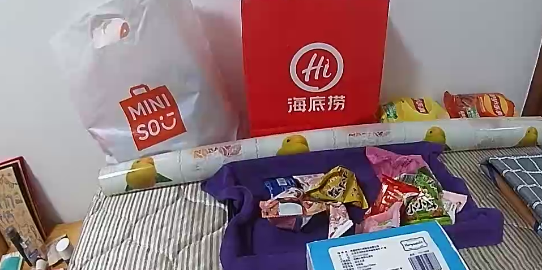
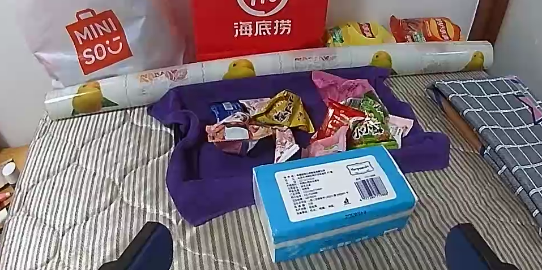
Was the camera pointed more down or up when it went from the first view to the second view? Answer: down
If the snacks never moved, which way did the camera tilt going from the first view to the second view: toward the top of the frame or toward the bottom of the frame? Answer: toward the bottom of the frame
